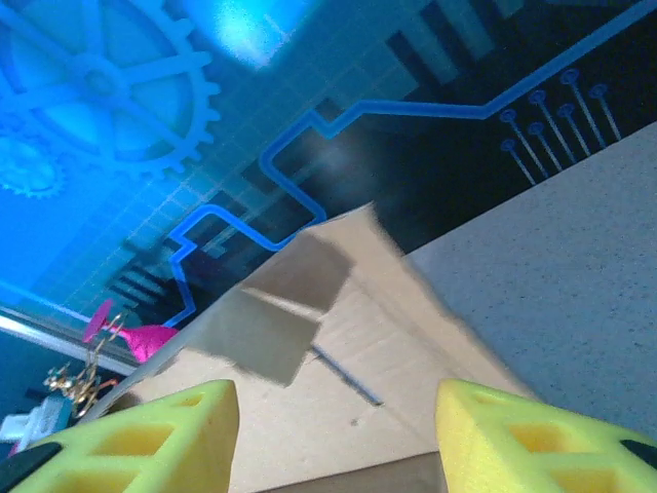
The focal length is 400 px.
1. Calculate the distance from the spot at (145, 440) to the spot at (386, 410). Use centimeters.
Looks like 18.3 cm.
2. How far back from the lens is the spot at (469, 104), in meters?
Close to 0.484 m.
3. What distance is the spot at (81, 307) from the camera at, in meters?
It's roughly 0.830 m from the lens.
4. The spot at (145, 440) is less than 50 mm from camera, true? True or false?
False
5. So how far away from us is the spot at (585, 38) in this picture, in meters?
Roughly 0.424 m from the viewpoint.
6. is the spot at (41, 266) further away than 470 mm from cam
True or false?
True
